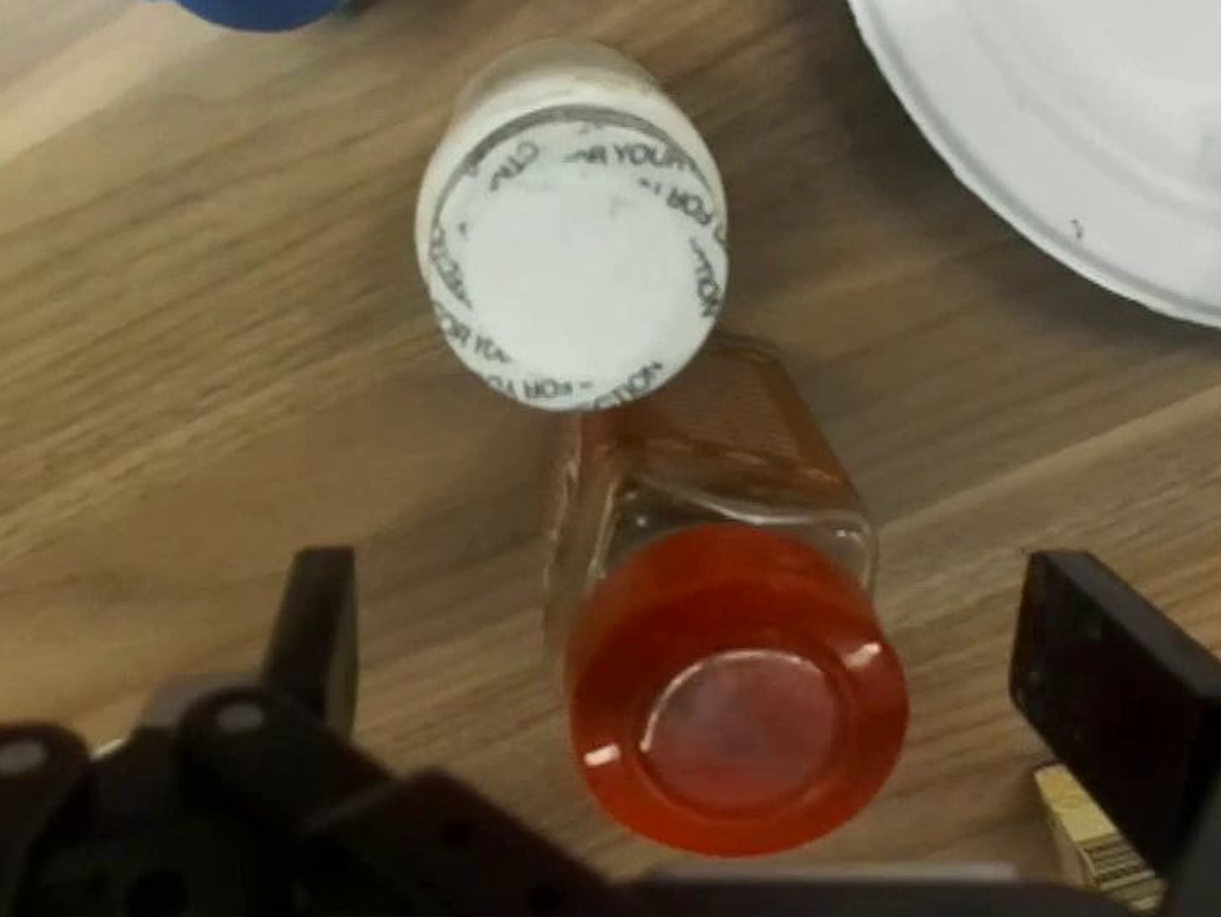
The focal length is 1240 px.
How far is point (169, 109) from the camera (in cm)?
24.0
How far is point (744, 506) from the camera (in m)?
0.172
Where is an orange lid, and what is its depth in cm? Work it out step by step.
Location: (733, 674)
Opposite edges: (670, 535), (790, 846)
Apparent size = √((790 − 670)² + (846 − 535)²) = 333 px
Real size ≈ 4.4 cm
Depth = focal length × real size ÷ apparent size = 1240 × 4.4 ÷ 333 = 16.4 cm
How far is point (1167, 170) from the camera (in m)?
0.230
